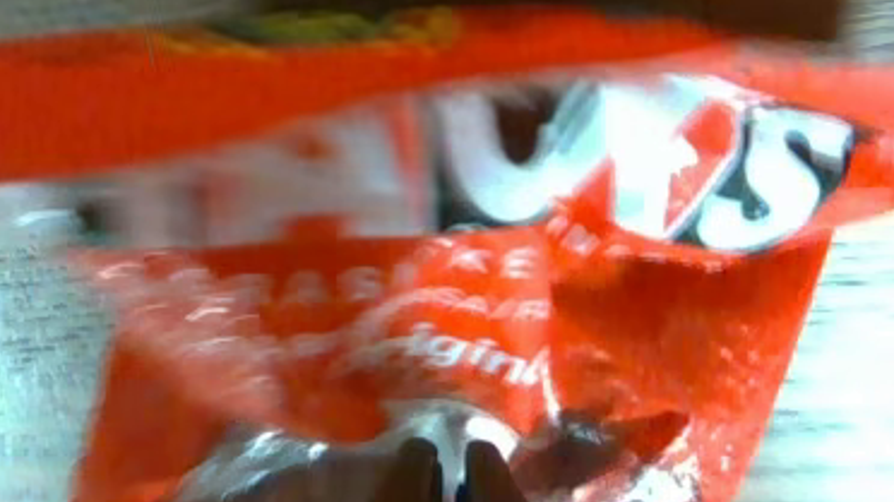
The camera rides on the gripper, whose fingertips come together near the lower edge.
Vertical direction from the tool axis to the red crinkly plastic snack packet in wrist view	Up.
